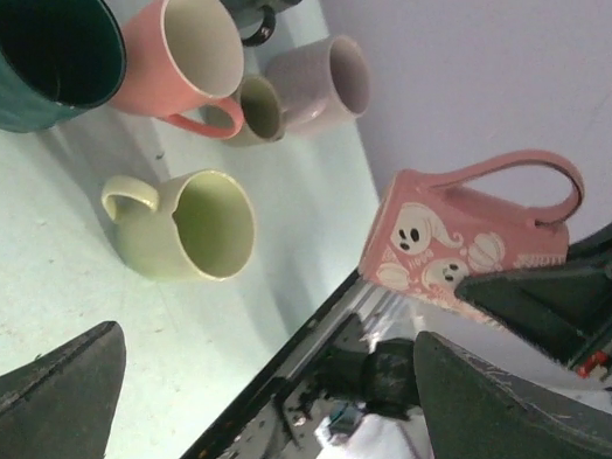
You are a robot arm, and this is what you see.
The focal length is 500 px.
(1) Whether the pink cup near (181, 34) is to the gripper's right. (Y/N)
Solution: N.
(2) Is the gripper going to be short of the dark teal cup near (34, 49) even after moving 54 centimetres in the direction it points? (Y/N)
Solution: N.
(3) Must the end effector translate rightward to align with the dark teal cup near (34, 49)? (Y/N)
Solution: N.
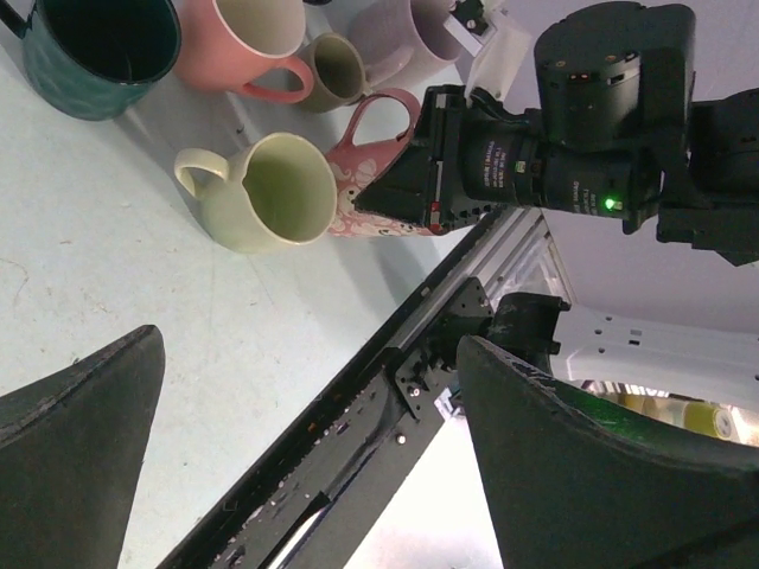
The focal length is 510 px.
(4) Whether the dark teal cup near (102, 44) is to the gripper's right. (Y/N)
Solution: N.
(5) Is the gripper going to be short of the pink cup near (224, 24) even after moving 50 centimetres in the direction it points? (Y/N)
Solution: N.
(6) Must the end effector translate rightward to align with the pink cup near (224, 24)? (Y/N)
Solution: N.
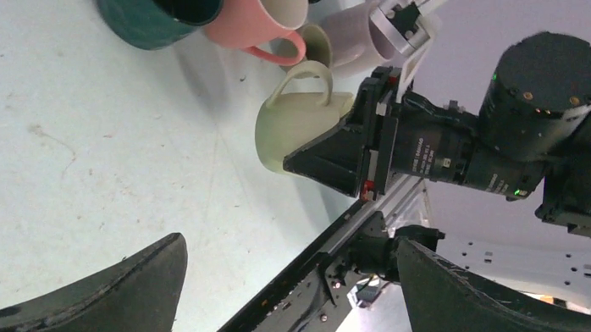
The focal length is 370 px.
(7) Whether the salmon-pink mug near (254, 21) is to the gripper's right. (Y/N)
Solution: N.
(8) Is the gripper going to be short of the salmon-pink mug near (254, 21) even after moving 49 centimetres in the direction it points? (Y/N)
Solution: N.
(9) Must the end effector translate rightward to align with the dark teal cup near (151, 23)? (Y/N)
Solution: N.
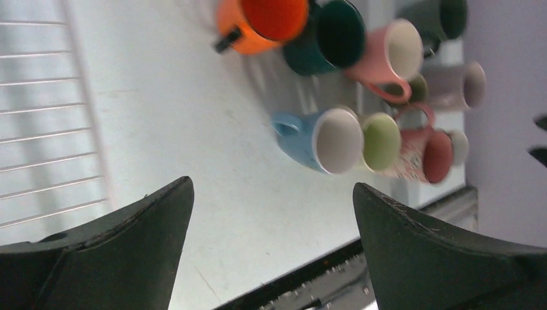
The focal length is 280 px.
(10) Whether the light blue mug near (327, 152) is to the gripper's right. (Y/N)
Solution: Y.
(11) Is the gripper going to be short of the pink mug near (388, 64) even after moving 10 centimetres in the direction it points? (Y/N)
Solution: Y.
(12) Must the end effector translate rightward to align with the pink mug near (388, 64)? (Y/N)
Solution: Y.
